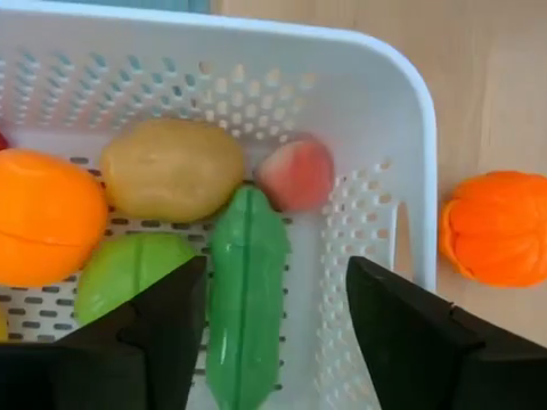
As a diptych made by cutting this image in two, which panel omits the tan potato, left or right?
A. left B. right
B
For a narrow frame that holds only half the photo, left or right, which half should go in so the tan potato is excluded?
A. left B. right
B
